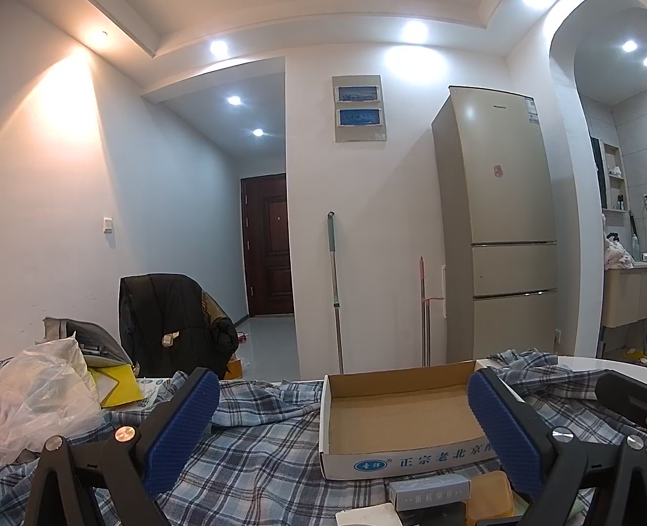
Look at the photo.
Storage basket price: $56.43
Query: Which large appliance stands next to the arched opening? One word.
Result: Refrigerator
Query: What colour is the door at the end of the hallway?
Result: Dark reddish brown
Query: In this image, which is closer: the plaid cloth at pixel x=256, y=467 or the flat white square at pixel x=371, y=519? Answer in a sentence.
Result: In the comparison between the plaid cloth at pixel x=256, y=467 and the flat white square at pixel x=371, y=519, the closer to the camera is the flat white square.
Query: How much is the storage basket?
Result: The storage basket costs $56.43.
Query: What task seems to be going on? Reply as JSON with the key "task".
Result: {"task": "putting small items into an open cardboard box"}
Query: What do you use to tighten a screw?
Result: A screwdriver
